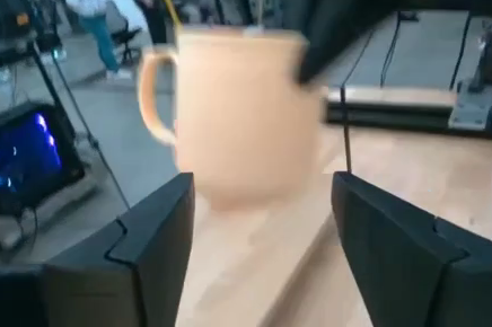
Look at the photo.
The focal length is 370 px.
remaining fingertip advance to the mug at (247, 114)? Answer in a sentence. Depth-wise, along the approach, the mug at (247, 114) lies in front of the fingers by 7.1 cm.
